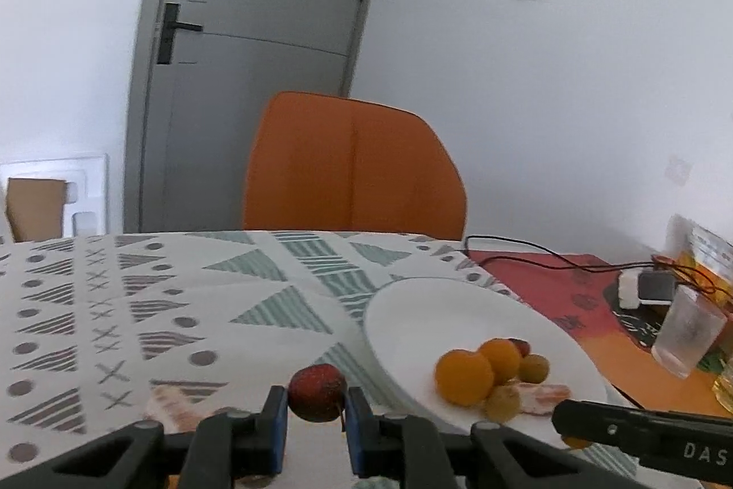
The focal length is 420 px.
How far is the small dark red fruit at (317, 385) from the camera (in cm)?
15.2
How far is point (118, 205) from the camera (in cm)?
148.5
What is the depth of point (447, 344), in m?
0.347
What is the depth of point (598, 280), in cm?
63.0
